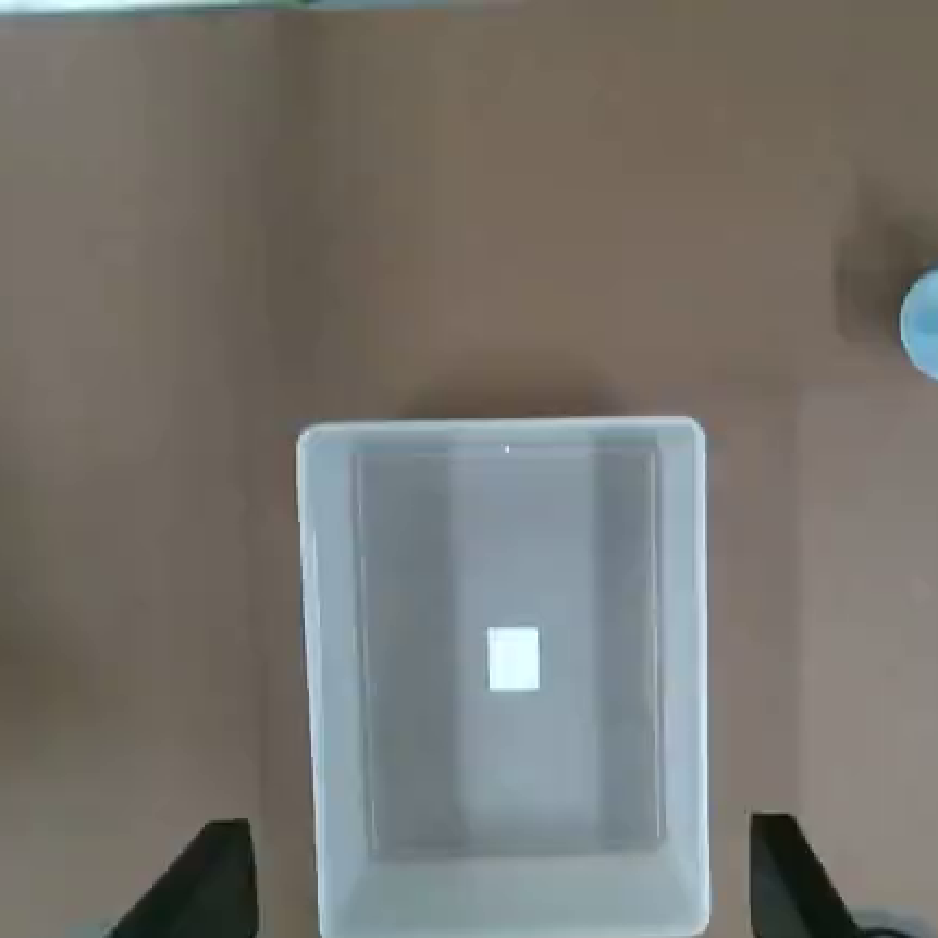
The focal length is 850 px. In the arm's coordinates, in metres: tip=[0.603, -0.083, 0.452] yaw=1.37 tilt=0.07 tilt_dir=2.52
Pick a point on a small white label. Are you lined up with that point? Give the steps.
Small white label: pixel (512, 647)
Spot straight below the gripper: (526, 573)
Gap right in the image ≈ -0.011 m
Gap up in the image ≈ -0.053 m
Image right, in the arm's axes = (cos(yaw), sin(yaw)) = (cos(1.37), sin(1.37)) = (0.199, 0.980)
Image up, in the arm's axes = (-sin(yaw), cos(yaw)) = (-0.980, 0.199)
Move = gap right × image right + gap up × image up = -0.011 × (0.199, 0.980) + (-0.053) × (-0.980, 0.199) = (0.050, -0.021) m
Goal = tip + move = (0.603, -0.083) + (0.050, -0.021) = (0.653, -0.104) m
Distance to move = √(0.050² + (-0.021)²) = 0.054 m
Lined up (within 0.02 m)? 0.054 ≥ 0.02, so no
